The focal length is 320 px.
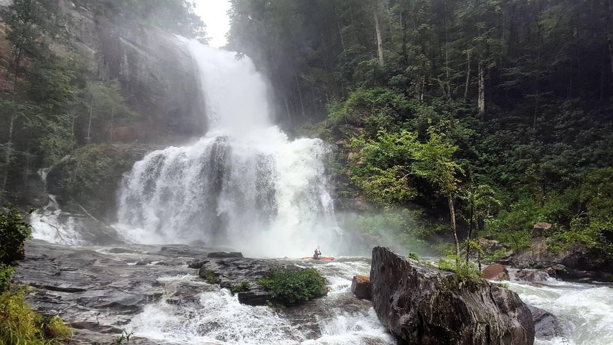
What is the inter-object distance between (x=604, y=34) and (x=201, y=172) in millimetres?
28401

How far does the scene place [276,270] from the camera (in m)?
9.77

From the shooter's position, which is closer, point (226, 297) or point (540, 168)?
point (226, 297)

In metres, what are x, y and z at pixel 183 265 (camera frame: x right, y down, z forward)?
(-4.59, 3.45, 11.91)

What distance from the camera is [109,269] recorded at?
10.3 metres

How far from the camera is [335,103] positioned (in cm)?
2717

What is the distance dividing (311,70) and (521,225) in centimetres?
2389

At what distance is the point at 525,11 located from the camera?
24109 millimetres

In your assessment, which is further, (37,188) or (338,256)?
(37,188)

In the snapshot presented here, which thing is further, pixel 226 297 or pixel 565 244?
pixel 565 244

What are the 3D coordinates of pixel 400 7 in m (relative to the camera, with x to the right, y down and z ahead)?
(7.83, -13.75, 26.69)

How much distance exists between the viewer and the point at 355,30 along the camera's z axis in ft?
95.0

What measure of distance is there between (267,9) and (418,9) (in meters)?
14.2

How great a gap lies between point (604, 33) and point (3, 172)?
3909cm

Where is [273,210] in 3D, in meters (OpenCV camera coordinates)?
(-2.26, 2.61, 21.77)

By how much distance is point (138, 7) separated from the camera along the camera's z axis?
34.9 m

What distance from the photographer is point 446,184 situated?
9180mm

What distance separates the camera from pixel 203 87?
39.2 metres

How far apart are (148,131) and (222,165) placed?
13876 millimetres

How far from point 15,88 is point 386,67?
26.5 m

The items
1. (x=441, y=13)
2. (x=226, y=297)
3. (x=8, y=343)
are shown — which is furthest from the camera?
(x=441, y=13)

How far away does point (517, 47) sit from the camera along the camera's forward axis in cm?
2356

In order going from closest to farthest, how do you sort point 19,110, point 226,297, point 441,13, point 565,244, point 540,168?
point 226,297
point 565,244
point 540,168
point 19,110
point 441,13
